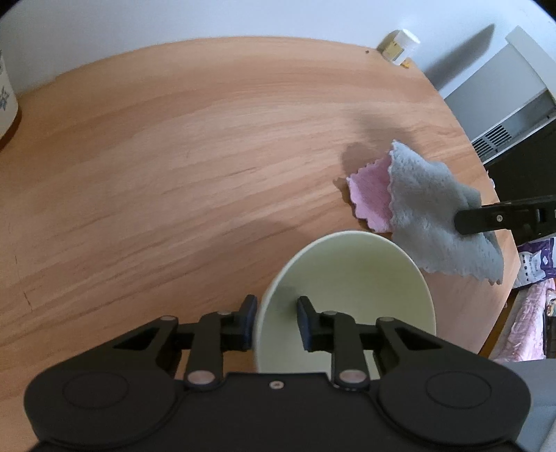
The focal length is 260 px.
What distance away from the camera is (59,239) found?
143 mm

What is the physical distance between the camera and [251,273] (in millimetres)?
181

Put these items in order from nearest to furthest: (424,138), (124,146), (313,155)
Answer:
(124,146), (313,155), (424,138)

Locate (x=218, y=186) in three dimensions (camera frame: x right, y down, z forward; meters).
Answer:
(-0.044, -0.037, 0.194)

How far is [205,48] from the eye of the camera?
0.782 feet

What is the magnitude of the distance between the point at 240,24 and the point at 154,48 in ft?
0.352

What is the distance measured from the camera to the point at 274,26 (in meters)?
0.261

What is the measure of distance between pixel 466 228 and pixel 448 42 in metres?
0.532

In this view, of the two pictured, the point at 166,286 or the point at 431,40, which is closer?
the point at 166,286

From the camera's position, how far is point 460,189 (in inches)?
6.30

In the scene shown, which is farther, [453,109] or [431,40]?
[453,109]

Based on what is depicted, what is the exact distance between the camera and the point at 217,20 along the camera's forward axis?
22.2 centimetres

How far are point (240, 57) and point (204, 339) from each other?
0.294 m

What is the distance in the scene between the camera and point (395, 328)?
3.24 inches

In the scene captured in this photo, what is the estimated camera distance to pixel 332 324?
9.7 cm

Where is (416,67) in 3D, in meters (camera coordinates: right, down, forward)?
(0.292, -0.346, 0.398)

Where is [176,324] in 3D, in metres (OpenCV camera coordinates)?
(-0.037, 0.034, 0.088)

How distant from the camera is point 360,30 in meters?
0.305

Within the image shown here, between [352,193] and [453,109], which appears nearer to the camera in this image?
[352,193]

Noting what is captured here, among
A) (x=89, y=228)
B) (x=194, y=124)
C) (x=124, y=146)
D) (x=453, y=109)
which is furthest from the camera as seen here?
(x=453, y=109)

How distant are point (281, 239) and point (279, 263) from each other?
19 millimetres

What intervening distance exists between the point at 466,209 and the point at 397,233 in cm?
7.1
